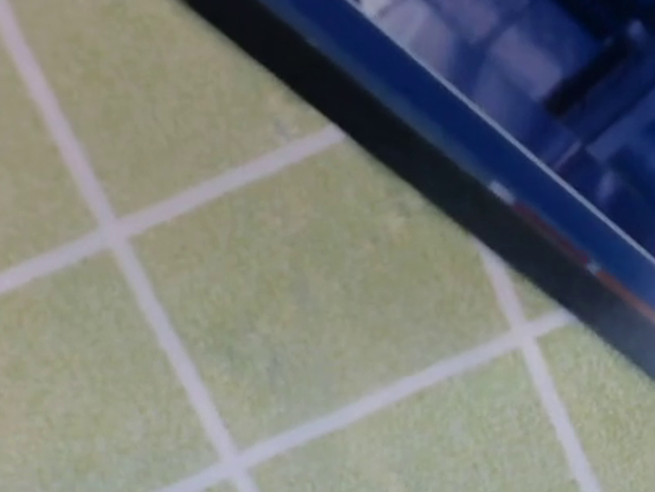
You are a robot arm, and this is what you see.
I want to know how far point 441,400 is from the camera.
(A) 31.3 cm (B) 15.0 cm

B

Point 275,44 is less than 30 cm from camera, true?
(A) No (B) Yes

B

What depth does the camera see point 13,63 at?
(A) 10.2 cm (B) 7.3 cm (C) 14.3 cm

C

